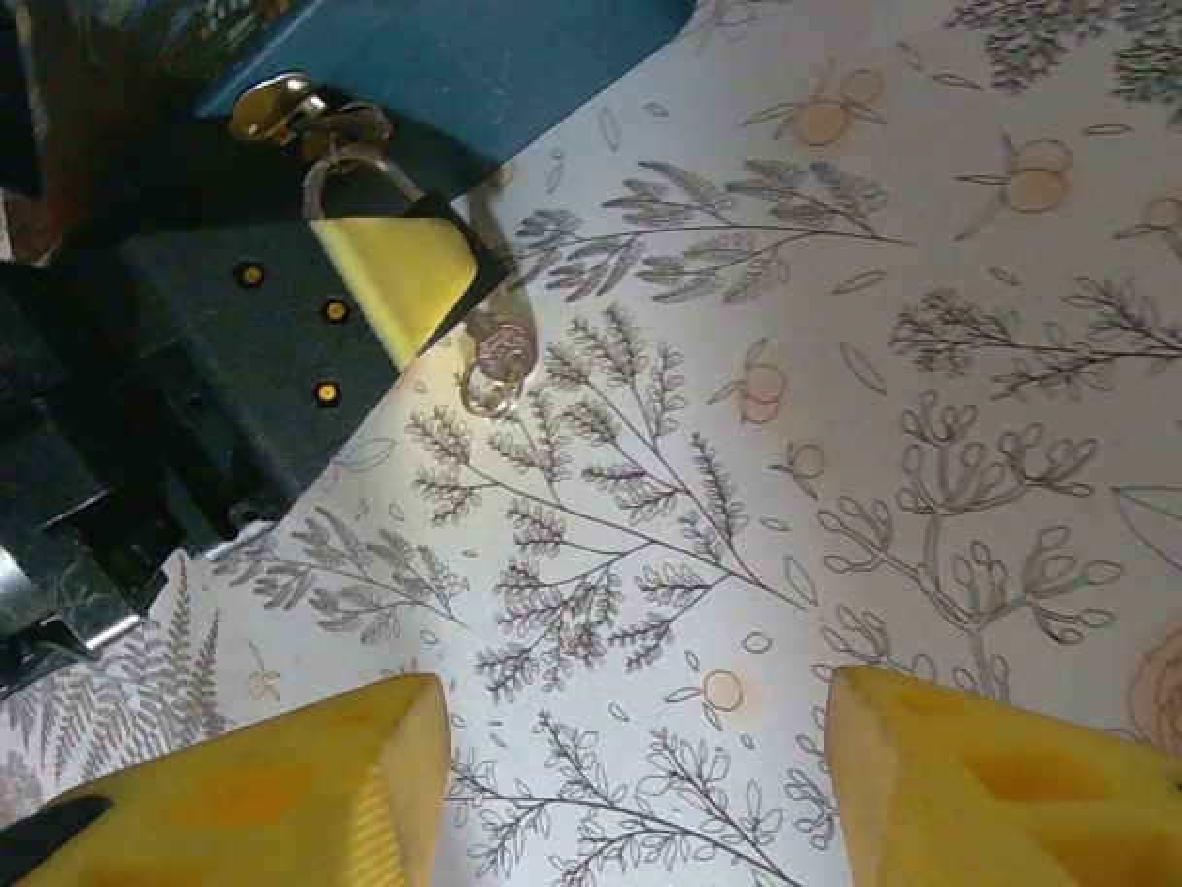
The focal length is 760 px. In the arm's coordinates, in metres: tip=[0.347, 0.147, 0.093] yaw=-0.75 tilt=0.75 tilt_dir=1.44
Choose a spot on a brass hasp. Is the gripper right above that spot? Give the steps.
Brass hasp: pixel (280, 106)
Spot straight below the gripper: (809, 632)
Error right in the picture ≈ -0.086 m
Error up in the picture ≈ 0.110 m
Picture right, in the arm's axes = (cos(yaw), sin(yaw)) = (cos(-0.75), sin(-0.75)) = (0.732, -0.682)
Picture up, in the arm's axes = (-sin(yaw), cos(yaw)) = (0.682, 0.732)
Move = error right × picture right + error up × picture up = -0.086 × (0.732, -0.682) + 0.110 × (0.682, 0.732) = (0.012, 0.139) m
Goal = tip + move = (0.347, 0.147) + (0.012, 0.139) = (0.359, 0.286) m
Length of the move = √(0.012² + 0.139²) = 0.140 m
Lined up (within 0.02 m)? 0.140 ≥ 0.02, so no
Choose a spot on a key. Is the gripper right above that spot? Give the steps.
Key: pixel (492, 364)
Spot straight below the gripper: (809, 632)
Error right in the picture ≈ -0.084 m
Error up in the picture ≈ 0.068 m
Picture right, in the arm's axes = (cos(yaw), sin(yaw)) = (cos(-0.75), sin(-0.75)) = (0.732, -0.682)
Picture up, in the arm's axes = (-sin(yaw), cos(yaw)) = (0.682, 0.732)
Move = error right × picture right + error up × picture up = -0.084 × (0.732, -0.682) + 0.068 × (0.682, 0.732) = (-0.015, 0.107) m
Goal = tip + move = (0.347, 0.147) + (-0.015, 0.107) = (0.332, 0.254) m
Length of the move = √((-0.015)² + 0.107²) = 0.108 m
Lined up (within 0.02 m)? 0.108 ≥ 0.02, so no
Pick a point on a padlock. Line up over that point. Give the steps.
Padlock: pixel (358, 174)
Spot straight below the gripper: (809, 632)
Error right in the picture ≈ -0.093 m
Error up in the picture ≈ 0.109 m
Picture right, in the arm's axes = (cos(yaw), sin(yaw)) = (cos(-0.75), sin(-0.75)) = (0.732, -0.682)
Picture up, in the arm's axes = (-sin(yaw), cos(yaw)) = (0.682, 0.732)
Move = error right × picture right + error up × picture up = -0.093 × (0.732, -0.682) + 0.109 × (0.682, 0.732) = (0.006, 0.143) m
Goal = tip + move = (0.347, 0.147) + (0.006, 0.143) = (0.353, 0.290) m
Length of the move = √(0.006² + 0.143²) = 0.143 m
Already lined up (within 0.02 m)? 0.143 ≥ 0.02, so no
